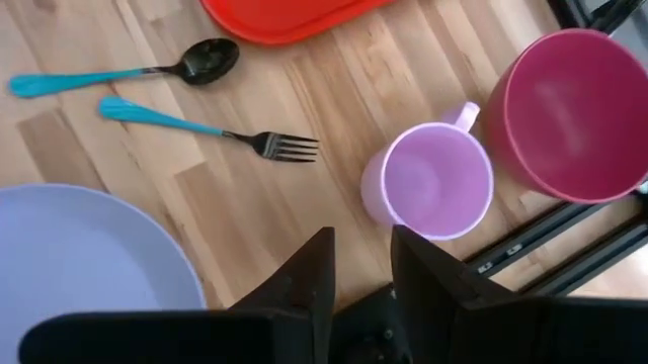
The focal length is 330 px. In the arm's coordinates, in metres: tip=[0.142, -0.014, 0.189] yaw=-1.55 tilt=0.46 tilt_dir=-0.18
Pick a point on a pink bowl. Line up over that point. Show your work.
Pink bowl: at (568, 111)
Going straight down, the gripper lands at: (318, 222)
Gap right in the picture ~ 0.254 m
Gap up in the picture ~ 0.112 m
Picture right, in the arm's axes = (cos(yaw), sin(yaw)) = (cos(-1.55), sin(-1.55)) = (0.021, -1.000)
Picture up, in the arm's axes = (-sin(yaw), cos(yaw)) = (1.000, 0.021)
Move = gap right * picture right + gap up * picture up = 0.254 * (0.021, -1.000) + 0.112 * (1.000, 0.021) = (0.117, -0.252) m
Goal = tip + move = (0.142, -0.014) + (0.117, -0.252) = (0.259, -0.266) m
Distance to move = sqrt(0.117**2 + (-0.252)**2) = 0.278 m
Lined up already (within 0.02 m)? 0.278 >= 0.02, so no
